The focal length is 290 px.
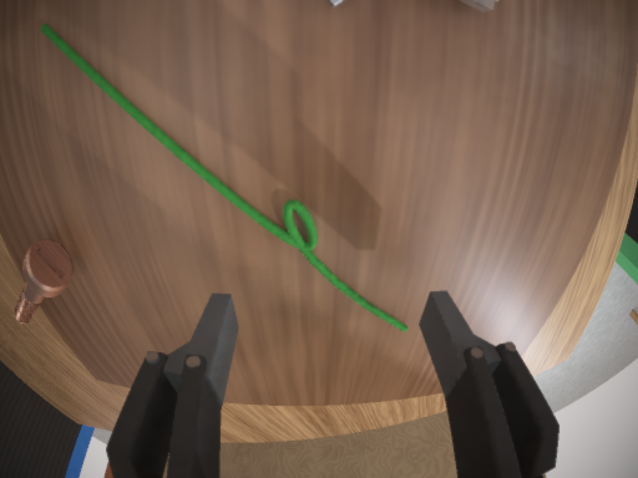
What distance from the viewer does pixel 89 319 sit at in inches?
6.00

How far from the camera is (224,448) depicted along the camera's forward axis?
477 millimetres

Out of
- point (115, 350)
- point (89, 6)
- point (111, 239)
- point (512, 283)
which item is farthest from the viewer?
point (115, 350)

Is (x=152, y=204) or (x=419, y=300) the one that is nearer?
(x=152, y=204)

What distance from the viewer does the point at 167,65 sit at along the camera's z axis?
0.081 metres

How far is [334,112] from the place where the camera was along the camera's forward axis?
0.311ft

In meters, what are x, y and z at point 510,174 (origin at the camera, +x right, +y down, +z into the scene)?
(0.084, -0.028, 0.108)

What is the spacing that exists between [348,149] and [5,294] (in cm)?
29.6

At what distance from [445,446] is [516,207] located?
0.463 metres

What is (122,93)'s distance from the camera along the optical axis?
0.276 feet

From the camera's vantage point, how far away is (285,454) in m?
0.445

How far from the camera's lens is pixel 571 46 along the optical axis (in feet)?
0.239

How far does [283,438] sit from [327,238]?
256 mm

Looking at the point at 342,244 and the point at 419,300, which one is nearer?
the point at 342,244

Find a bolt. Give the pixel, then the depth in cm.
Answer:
(42, 276), 10.0 cm

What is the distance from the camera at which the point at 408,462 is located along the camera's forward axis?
1.226ft

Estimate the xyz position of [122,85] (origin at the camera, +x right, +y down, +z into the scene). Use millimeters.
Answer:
(-74, -58, 82)

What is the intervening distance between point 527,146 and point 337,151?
85 mm
